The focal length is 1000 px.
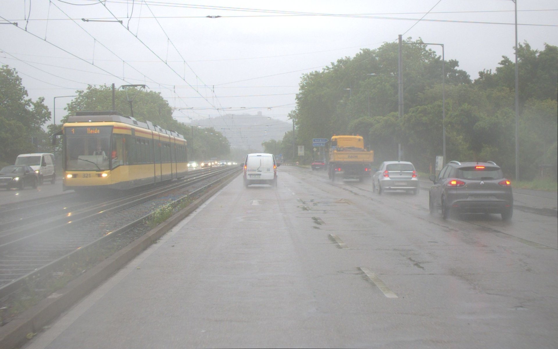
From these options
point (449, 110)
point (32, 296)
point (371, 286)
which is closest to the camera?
point (32, 296)

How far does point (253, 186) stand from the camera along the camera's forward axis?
5009 cm

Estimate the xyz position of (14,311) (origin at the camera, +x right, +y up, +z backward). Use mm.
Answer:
(-2701, -1435, -10251)

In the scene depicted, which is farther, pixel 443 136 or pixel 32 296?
pixel 443 136

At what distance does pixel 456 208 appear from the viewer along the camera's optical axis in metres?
24.5

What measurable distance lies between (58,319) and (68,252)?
784 centimetres

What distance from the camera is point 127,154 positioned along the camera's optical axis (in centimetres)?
4157

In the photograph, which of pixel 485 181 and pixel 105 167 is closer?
pixel 485 181

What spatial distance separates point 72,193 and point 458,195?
2244 centimetres

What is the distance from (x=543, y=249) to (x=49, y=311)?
1003 centimetres

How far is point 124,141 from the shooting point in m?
40.5

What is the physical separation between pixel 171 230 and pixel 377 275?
755 cm

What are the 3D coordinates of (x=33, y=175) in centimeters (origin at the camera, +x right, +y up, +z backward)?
(-1422, -25, -5823)

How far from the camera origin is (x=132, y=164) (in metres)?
41.2

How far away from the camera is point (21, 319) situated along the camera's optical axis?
996 cm

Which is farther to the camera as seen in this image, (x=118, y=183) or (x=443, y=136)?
(x=443, y=136)

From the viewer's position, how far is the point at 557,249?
1657cm

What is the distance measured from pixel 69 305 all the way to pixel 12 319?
66 centimetres

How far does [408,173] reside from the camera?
136ft

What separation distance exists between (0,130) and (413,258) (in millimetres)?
63317

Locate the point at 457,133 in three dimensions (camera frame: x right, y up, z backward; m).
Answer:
(12.09, 2.50, -66.76)

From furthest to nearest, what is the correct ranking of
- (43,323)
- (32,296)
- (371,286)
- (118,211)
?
(118,211), (371,286), (32,296), (43,323)

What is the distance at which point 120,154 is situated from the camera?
1635 inches
